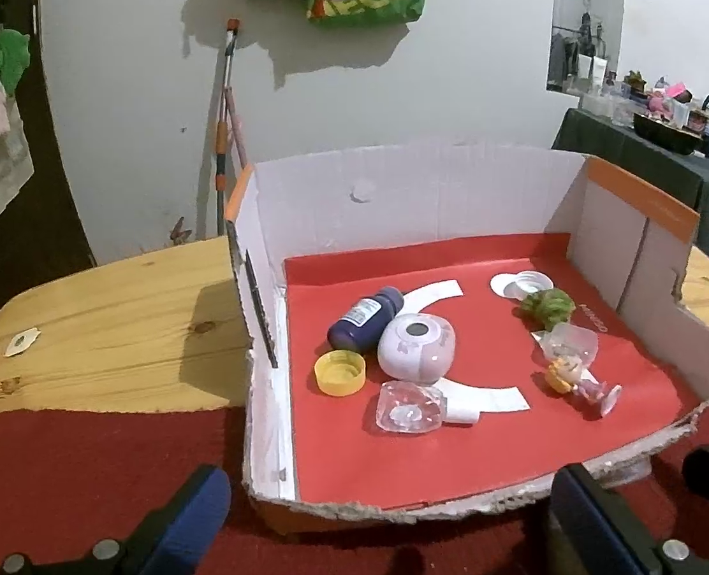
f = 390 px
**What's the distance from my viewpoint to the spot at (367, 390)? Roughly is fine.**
approx. 9 inches

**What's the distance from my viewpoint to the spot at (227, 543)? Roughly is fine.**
approx. 6 inches

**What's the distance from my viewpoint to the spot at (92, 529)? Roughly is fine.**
approx. 6 inches

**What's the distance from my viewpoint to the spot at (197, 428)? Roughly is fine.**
approx. 8 inches

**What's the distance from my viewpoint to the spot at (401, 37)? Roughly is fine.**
approx. 41 inches

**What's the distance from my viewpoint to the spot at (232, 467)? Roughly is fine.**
approx. 8 inches

